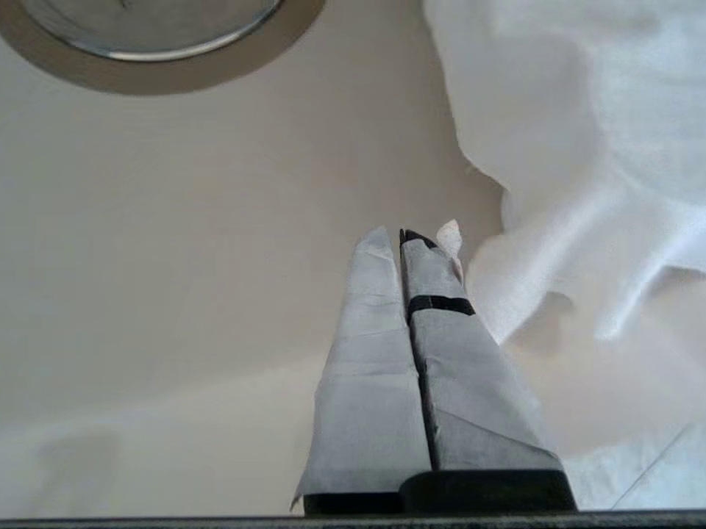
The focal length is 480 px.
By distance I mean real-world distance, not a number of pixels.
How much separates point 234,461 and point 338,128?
25.4 centimetres

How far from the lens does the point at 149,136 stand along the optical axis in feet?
1.23

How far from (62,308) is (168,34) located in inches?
9.52

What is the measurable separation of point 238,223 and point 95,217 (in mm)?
106

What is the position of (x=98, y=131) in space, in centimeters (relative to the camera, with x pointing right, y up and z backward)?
(-20.1, 10.5, -37.5)

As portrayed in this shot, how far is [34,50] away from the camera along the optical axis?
1.307 ft

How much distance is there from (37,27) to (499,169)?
403mm

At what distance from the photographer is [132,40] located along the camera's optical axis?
399mm

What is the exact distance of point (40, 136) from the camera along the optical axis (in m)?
0.37

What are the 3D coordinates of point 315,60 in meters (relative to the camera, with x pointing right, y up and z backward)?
(-0.031, 0.171, -0.398)

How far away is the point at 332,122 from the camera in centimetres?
37.9

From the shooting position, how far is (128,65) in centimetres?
39.5

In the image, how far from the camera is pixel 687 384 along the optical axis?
0.31 m

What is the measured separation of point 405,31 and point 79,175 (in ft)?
0.95

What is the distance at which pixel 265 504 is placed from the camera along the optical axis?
29.8cm

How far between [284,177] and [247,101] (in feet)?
0.25

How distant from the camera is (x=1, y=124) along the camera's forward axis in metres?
0.38

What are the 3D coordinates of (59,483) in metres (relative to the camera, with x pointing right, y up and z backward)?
(-0.190, -0.142, -0.307)
